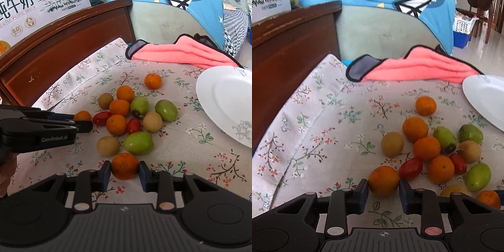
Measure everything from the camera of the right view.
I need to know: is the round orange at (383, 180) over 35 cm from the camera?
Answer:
no
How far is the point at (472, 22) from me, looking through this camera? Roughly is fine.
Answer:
roughly 125 cm
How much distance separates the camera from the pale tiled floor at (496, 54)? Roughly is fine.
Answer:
roughly 152 cm
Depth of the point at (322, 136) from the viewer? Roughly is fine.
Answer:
roughly 23 cm
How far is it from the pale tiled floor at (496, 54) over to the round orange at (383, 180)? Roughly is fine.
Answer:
roughly 219 cm
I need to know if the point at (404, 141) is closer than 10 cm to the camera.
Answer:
no
